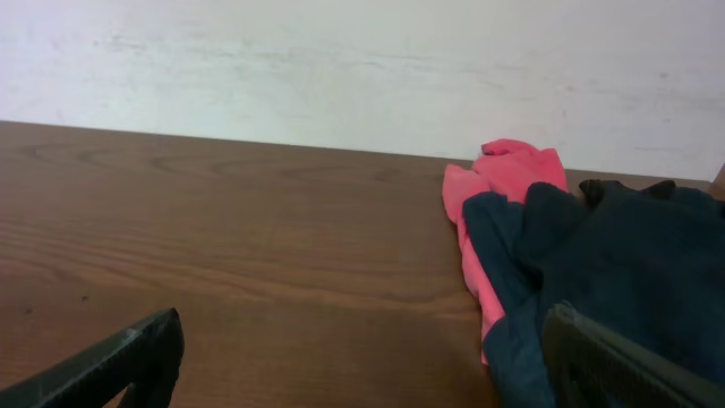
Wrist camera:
In camera coordinates, the point at column 459, row 330 has a depth of 12.1 in.
The z-distance from the camera to the coral-red garment at column 505, row 180 is 18.7 in.
The scene depth at the point at column 18, row 187 is 17.8 in.
